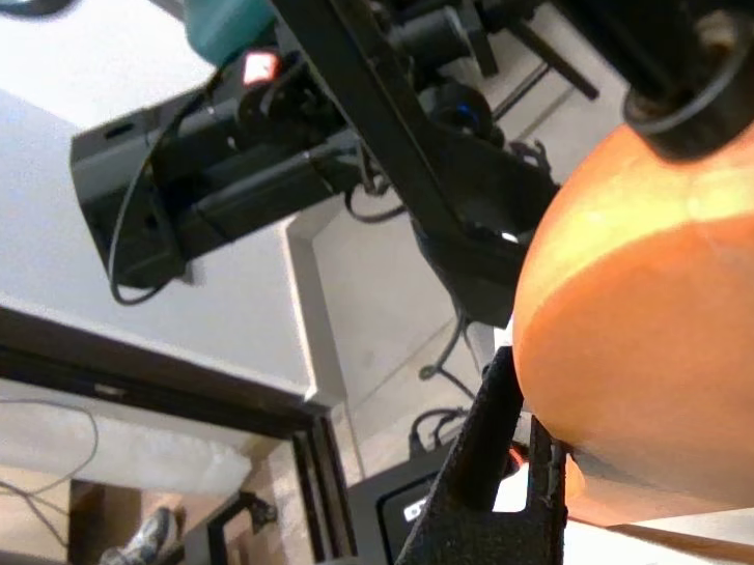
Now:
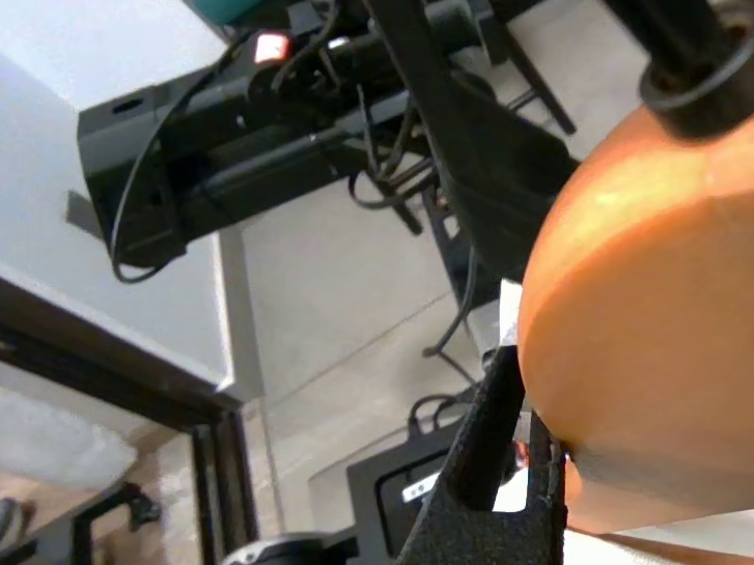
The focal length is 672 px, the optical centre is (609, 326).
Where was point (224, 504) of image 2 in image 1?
[326, 502]
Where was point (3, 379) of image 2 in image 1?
[125, 416]
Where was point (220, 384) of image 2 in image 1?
[305, 394]
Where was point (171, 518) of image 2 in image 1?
[286, 518]
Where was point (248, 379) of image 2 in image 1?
[330, 386]
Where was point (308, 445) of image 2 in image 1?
[388, 442]
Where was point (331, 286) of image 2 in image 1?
[392, 286]
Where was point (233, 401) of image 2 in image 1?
[321, 408]
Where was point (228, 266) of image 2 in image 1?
[300, 279]
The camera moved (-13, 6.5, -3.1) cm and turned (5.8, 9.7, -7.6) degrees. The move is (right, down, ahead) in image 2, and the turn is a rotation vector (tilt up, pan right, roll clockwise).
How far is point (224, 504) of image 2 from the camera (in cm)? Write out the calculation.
In image 1: (326, 502)
Lens distortion: small
Corrected for the turn = (326, 502) rotated by (-5.8, -9.7, 7.6) degrees = (139, 545)
Parallax in x = 139 - 224 = -85 px
Pixels from centre = 139 - 609 = -470 px
Depth = (focal length * move right - pixels from centre * move ahead) / parallax = (672 * (-13) - (-470) * (-3.1)) / (-85) = (-8736 - 1457) / (-85) = -10193 / (-85) = 119.9 cm
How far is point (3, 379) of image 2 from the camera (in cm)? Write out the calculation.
In image 1: (125, 416)
Lens distortion: too large to triangulate
Depth by eye: about 108.7 cm
